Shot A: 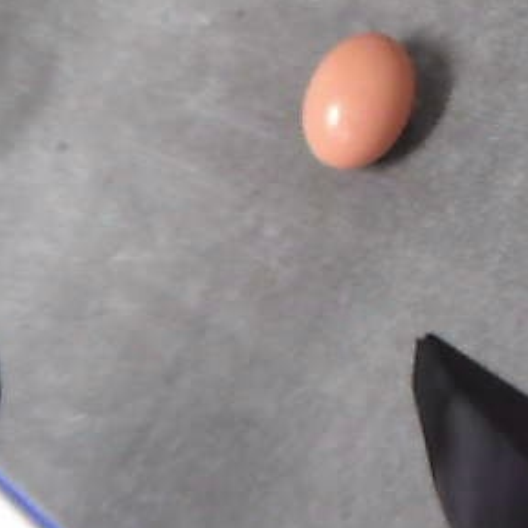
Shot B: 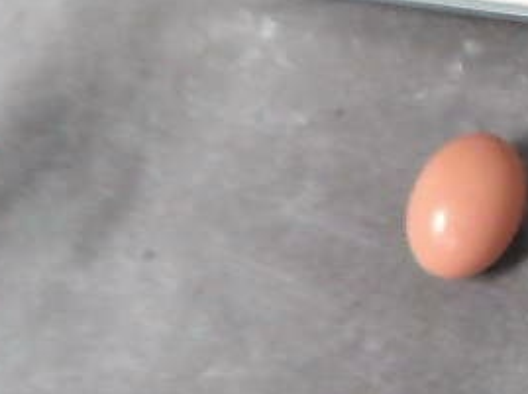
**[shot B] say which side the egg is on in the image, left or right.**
right

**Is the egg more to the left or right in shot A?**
right

